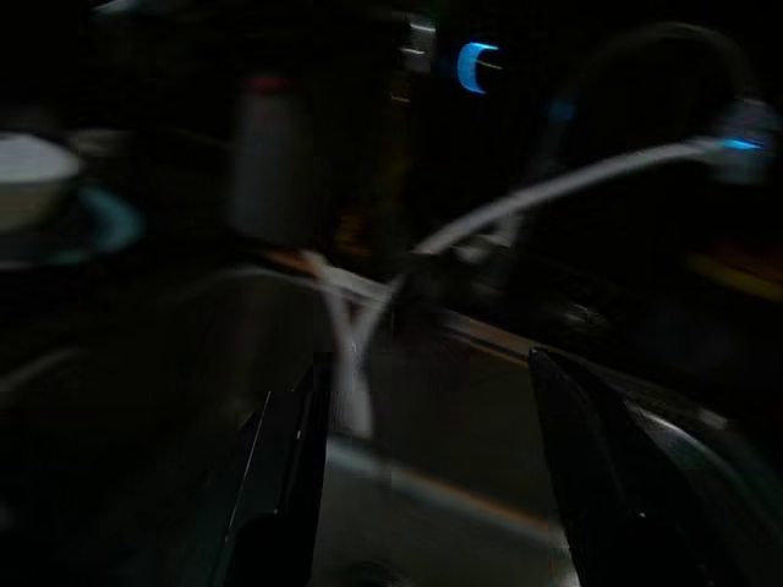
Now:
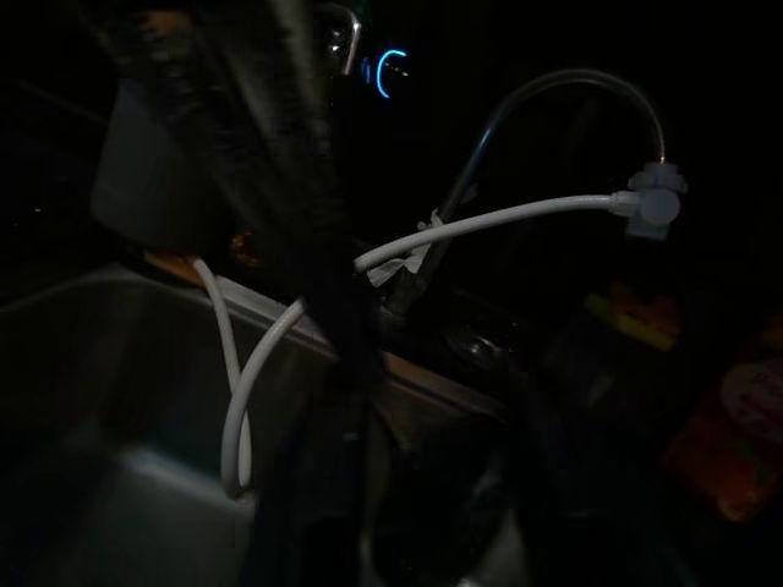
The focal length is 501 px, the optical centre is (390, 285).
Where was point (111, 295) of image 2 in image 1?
[243, 286]
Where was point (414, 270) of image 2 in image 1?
[506, 246]
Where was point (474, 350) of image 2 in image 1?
[573, 317]
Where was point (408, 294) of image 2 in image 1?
[503, 269]
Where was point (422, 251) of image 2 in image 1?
[508, 225]
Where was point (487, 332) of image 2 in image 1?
[586, 300]
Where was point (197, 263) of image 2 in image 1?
[306, 253]
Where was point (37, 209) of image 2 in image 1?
[183, 220]
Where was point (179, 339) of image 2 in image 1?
[299, 321]
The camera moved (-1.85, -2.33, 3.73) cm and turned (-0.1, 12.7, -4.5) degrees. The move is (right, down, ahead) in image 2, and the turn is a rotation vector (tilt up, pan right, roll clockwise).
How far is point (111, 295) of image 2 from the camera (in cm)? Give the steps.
Match in image 1: (243, 286)
Lens distortion: small
Corrected for the turn = (243, 286) rotated by (0.1, -12.7, 4.5) degrees = (112, 268)
Disparity in y = 268 - 295 = -27 px
Pixels from centre = 268 - 285 = -17 px
Depth = (focal length × move down - pixels from centre × move ahead) / disparity = (501 × (-2.33) - (-17) × 3.73) / (-27) = (-1167.33 - (-63.41)) / (-27) = -1103.92 / (-27) = 40.9 cm
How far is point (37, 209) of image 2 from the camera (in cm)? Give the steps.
Match in image 1: (183, 220)
Lens distortion: small
Corrected for the turn = (183, 220) rotated by (0.1, -12.7, 4.5) degrees = (44, 188)
Disparity in y = 188 - 209 = -21 px
Pixels from centre = 188 - 285 = -97 px
Depth = (focal length × move down - pixels from centre × move ahead) / disparity = (501 × (-2.33) - (-97) × 3.73) / (-21) = (-1167.33 - (-361.81)) / (-21) = -805.52 / (-21) = 38.4 cm
